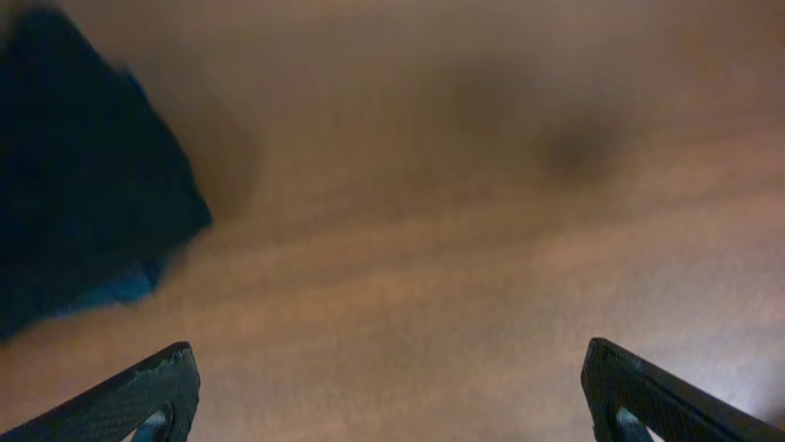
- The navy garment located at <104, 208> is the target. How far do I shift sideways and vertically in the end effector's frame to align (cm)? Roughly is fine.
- Move 23 cm left and 5 cm down.
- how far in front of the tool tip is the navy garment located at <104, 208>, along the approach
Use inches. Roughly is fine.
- Something like 8 in.
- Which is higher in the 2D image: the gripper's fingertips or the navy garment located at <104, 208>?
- The navy garment located at <104, 208> is higher in the 2D image.
